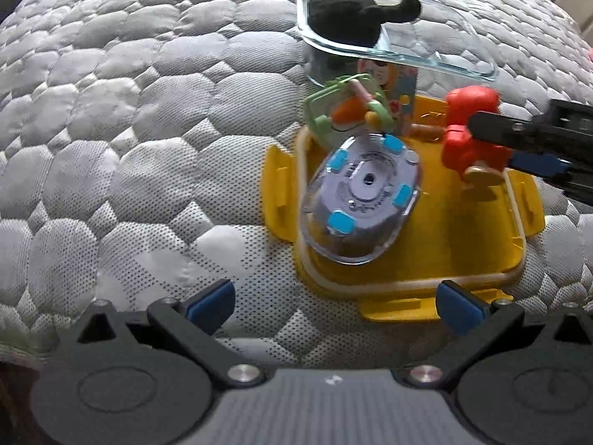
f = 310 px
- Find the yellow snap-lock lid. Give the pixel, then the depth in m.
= [459, 237], 0.214 metres
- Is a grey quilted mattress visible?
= Yes.
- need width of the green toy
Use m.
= 0.057
